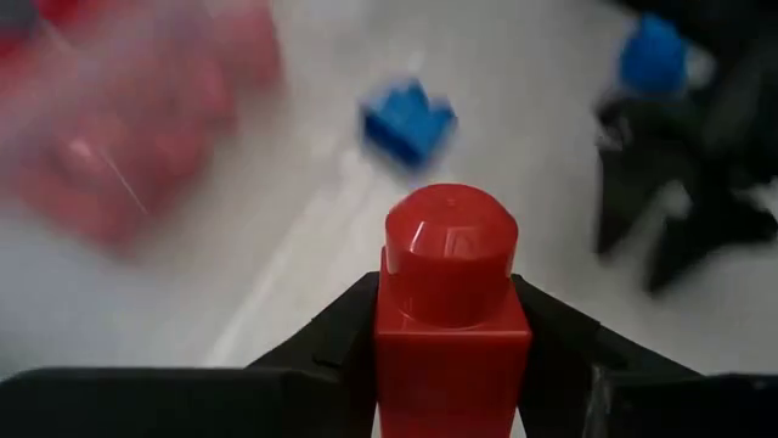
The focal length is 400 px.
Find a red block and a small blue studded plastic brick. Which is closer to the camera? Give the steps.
Red block: pixel (452, 329), depth ≈ 7.7 cm
Small blue studded plastic brick: pixel (409, 122), depth ≈ 29.4 cm
Comparison: 7.7 < 29.4
Closer: red block
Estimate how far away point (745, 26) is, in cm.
26.1
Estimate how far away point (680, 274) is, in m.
0.282
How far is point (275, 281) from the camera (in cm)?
26.1
